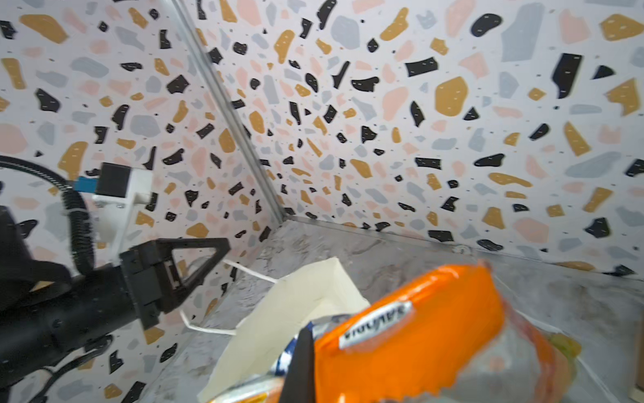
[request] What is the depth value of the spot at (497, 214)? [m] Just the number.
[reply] 0.564
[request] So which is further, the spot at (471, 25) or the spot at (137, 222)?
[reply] spot at (137, 222)
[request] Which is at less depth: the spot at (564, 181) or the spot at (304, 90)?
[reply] spot at (564, 181)
